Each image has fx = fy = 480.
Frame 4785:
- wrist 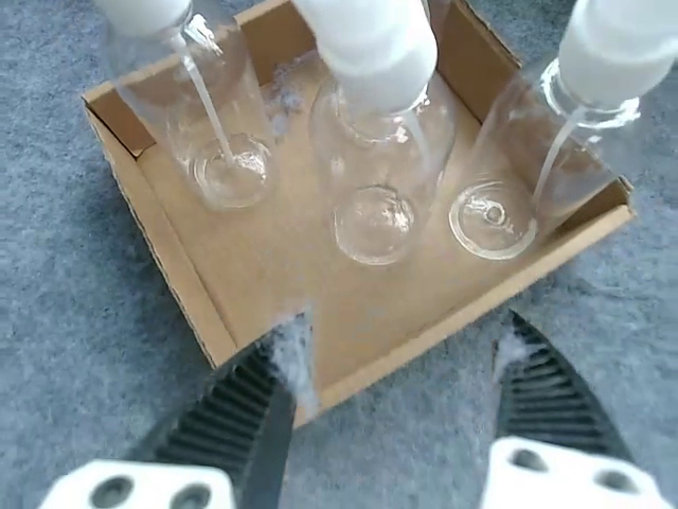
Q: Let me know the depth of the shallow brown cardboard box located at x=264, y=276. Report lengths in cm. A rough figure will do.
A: 21
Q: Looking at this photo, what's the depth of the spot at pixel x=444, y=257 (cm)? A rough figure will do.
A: 21
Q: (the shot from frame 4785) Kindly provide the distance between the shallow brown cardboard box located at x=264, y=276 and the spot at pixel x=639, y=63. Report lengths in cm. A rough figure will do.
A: 16
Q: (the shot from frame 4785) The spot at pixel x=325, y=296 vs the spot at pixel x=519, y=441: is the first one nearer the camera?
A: no
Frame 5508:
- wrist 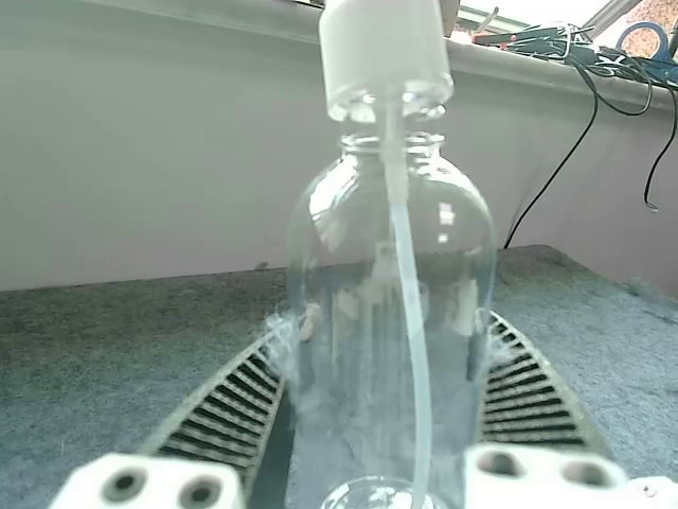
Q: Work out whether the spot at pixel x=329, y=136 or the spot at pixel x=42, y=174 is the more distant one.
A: spot at pixel x=329, y=136
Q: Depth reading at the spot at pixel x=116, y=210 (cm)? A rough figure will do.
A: 43
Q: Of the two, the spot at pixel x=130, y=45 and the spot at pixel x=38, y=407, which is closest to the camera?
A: spot at pixel x=38, y=407
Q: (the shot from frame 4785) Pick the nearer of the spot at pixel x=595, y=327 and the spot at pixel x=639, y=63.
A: spot at pixel x=639, y=63
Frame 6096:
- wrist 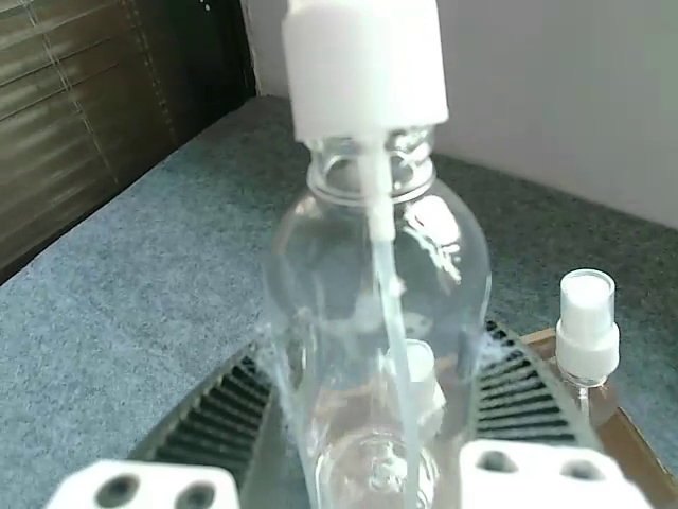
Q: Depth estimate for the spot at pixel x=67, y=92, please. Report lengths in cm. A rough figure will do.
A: 43
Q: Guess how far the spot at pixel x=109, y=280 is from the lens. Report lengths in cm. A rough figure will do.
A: 39
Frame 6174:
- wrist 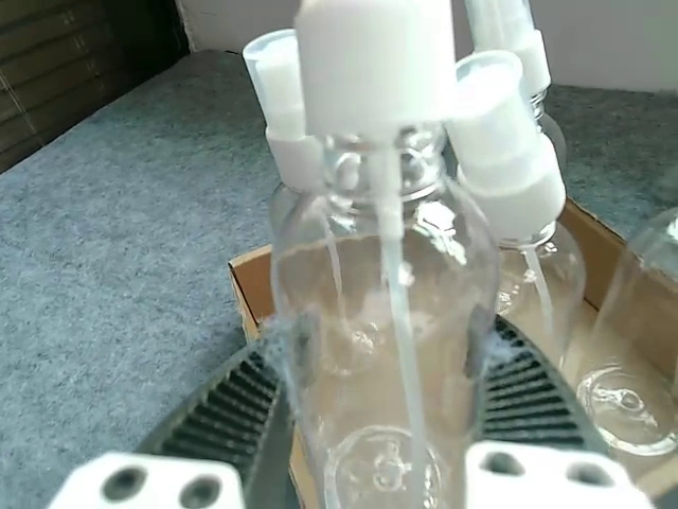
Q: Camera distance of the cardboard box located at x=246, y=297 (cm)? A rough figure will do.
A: 24
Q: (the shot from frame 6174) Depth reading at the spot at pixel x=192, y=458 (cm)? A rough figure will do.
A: 8
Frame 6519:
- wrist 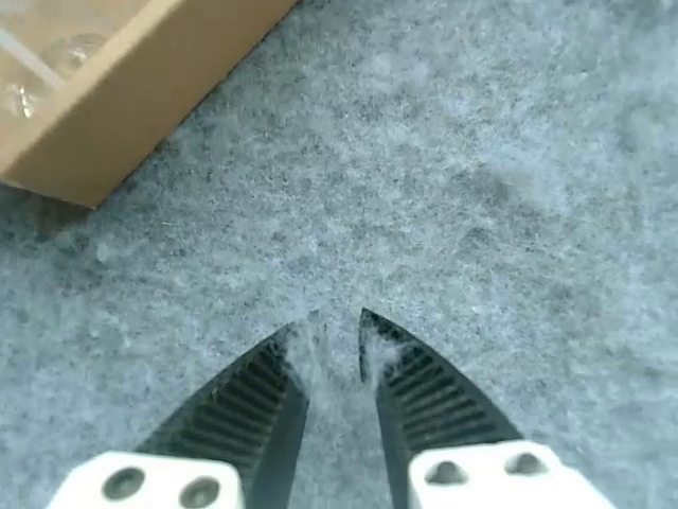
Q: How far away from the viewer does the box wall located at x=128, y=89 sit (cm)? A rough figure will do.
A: 12
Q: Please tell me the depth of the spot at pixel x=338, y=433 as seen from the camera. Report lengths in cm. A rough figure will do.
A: 14
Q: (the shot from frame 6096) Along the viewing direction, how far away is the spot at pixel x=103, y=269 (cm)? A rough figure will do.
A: 40
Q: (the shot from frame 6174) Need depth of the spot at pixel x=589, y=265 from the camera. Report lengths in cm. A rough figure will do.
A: 22
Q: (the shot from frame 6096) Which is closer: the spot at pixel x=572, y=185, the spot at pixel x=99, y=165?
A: spot at pixel x=572, y=185
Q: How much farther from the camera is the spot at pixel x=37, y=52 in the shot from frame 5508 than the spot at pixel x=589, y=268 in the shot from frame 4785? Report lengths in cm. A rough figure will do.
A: 16
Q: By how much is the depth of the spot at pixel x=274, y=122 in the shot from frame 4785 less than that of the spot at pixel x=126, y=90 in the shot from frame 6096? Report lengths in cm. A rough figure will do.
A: 24
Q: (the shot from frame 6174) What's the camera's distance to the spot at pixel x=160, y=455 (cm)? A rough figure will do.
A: 8
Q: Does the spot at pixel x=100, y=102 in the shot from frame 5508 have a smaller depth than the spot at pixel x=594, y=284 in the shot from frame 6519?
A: no
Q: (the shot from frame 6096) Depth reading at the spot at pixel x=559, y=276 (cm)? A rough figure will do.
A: 36
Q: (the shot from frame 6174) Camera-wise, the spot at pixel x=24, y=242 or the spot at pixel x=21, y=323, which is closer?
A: spot at pixel x=21, y=323
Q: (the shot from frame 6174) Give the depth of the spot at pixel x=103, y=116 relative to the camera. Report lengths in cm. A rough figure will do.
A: 49
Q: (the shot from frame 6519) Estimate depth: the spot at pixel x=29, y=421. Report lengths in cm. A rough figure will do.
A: 14
